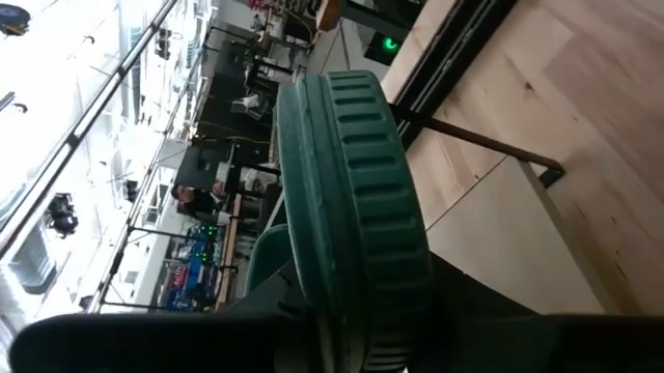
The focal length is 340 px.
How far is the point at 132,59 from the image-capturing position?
3.873 m

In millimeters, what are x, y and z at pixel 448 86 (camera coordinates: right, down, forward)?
(130, -117, 380)

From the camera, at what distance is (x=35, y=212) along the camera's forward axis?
2.670m

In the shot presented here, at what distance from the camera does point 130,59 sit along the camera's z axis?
3.859 meters

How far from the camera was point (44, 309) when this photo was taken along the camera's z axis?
3.406 metres

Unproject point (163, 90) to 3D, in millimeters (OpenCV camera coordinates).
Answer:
(-2090, -1209, 4089)

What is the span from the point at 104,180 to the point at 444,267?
4.510m

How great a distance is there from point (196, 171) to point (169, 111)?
1.071 meters

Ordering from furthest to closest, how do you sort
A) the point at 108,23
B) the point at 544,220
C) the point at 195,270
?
the point at 108,23, the point at 195,270, the point at 544,220

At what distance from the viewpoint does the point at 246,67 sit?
4758 mm

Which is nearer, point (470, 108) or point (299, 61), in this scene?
point (470, 108)

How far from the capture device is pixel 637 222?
189 millimetres

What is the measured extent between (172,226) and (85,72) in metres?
1.931

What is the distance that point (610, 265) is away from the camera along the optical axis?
0.198 metres

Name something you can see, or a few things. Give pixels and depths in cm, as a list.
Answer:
- held slide (357, 207): 6.8 cm

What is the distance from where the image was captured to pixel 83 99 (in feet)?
11.798

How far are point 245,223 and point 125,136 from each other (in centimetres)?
186.9
